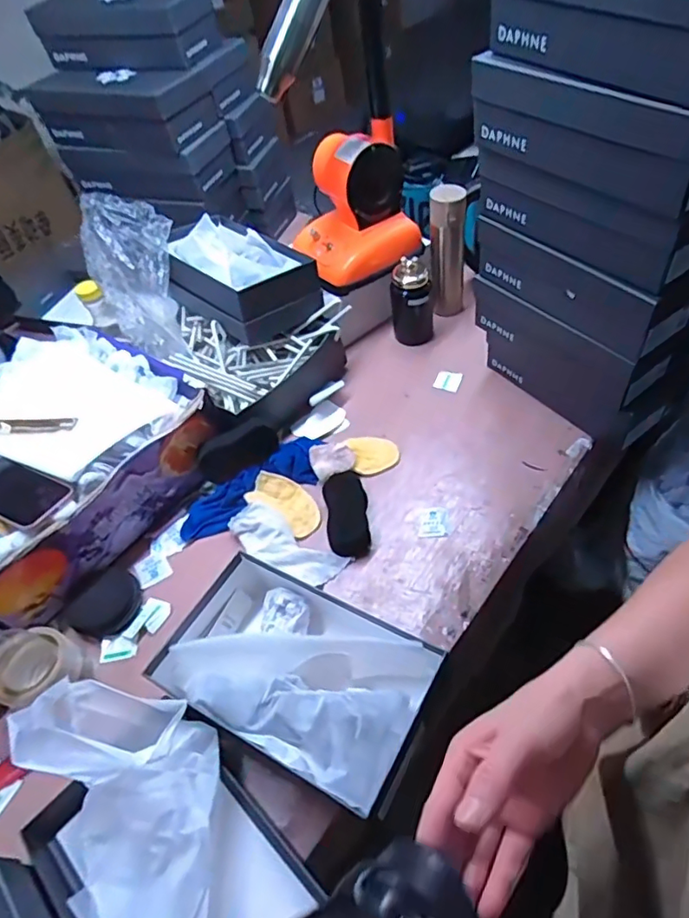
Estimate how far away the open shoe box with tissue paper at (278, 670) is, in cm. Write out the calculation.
Edges: (193, 612), (405, 739)
Actual size: about 29.0 cm
Size in the image = sqrt((405 - 193)^2 + (739 - 612)^2) = 247 px
Focal length: about 540 px
Distance from the camera = focal length * actual size / size in the image = 540 * 29.0 / 247 = 63.4 cm
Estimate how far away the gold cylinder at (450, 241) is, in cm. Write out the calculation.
Edges: (447, 183), (447, 316)
Actual size: about 25.6 cm
Size in the image = 316 - 183 = 133 px
Distance from the camera = focal length * actual size / size in the image = 540 * 25.6 / 133 = 103.9 cm
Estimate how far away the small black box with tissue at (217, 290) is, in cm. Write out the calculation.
Edges: (170, 243), (315, 314)
Actual size: about 28.1 cm
Size in the image = sqrt((315 - 170)^2 + (314 - 243)^2) = 161 px
Distance from the camera = focal length * actual size / size in the image = 540 * 28.1 / 161 = 94.2 cm
